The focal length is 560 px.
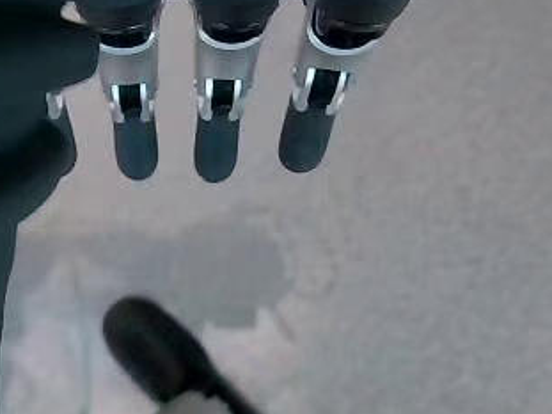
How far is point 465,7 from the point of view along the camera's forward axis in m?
0.61

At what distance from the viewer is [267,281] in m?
0.54

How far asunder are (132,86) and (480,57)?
0.49 meters

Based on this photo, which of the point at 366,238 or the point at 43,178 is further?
the point at 366,238

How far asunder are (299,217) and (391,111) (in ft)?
0.43

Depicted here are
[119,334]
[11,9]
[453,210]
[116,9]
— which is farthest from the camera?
[453,210]

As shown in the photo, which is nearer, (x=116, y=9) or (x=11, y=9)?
(x=11, y=9)

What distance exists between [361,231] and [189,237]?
161 millimetres

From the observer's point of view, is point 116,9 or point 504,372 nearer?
point 116,9

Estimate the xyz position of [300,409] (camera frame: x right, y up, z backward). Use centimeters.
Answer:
(2.4, -18.6, -51.1)

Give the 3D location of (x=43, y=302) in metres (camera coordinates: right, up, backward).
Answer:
(-0.231, -0.093, -0.524)

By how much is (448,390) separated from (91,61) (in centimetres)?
51.8

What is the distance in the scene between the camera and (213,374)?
0.50 meters

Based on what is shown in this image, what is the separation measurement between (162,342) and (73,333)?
98mm

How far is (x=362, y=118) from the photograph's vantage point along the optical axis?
0.58m

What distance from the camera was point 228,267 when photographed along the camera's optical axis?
53.7 centimetres

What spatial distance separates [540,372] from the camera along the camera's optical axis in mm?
536

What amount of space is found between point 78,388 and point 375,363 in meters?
0.28

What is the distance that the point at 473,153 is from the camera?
0.58 metres

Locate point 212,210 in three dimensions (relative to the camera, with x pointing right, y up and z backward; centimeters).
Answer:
(-6.2, -0.3, -54.8)

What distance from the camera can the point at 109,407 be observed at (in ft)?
1.66

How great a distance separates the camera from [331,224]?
553mm

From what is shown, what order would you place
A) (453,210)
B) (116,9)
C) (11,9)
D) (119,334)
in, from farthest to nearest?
(453,210)
(119,334)
(116,9)
(11,9)
